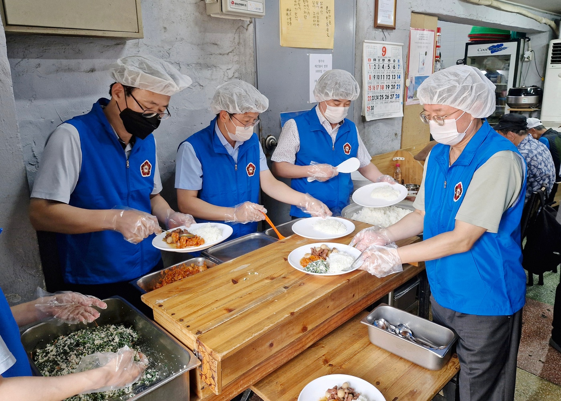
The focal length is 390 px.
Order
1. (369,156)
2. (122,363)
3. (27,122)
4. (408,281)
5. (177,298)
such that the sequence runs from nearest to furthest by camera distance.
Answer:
(122,363), (177,298), (27,122), (408,281), (369,156)

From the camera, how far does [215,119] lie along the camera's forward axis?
253cm

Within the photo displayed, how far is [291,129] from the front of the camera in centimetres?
294

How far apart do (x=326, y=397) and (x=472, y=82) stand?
144 cm

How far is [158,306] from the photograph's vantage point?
150 cm

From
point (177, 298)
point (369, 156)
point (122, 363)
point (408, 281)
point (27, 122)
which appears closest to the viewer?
point (122, 363)

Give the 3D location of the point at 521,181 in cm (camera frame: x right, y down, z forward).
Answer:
(98, -8, 158)

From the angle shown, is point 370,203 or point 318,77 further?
point 318,77

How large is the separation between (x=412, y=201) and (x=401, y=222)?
3.90 feet

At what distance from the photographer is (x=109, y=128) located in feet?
6.15

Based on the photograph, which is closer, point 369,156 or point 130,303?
point 130,303

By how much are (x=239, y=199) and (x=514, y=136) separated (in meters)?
3.51

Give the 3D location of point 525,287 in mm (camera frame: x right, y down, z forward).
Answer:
(1135, 403, 1794)

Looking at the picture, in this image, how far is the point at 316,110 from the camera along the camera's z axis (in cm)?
298

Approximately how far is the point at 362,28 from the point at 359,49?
8.1 inches

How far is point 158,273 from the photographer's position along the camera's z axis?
200 centimetres

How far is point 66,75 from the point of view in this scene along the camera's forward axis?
2.10 metres

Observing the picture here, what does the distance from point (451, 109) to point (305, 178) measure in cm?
138

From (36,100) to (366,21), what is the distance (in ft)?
10.6

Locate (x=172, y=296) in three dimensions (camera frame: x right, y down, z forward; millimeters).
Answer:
(-440, 390, 1570)

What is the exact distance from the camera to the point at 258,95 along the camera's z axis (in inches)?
97.6

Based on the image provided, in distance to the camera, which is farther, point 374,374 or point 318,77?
point 318,77

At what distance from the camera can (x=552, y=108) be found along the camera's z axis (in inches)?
310
